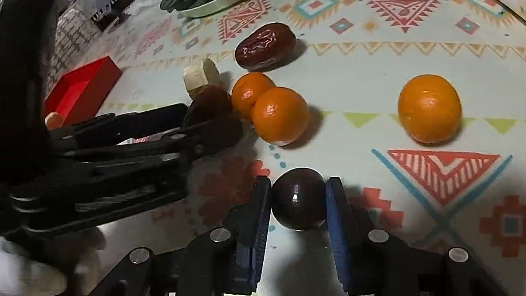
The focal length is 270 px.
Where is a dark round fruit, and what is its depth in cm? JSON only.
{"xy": [299, 200], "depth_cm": 10.9}
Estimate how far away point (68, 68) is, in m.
0.64
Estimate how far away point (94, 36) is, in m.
0.73
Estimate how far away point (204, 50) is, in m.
0.28
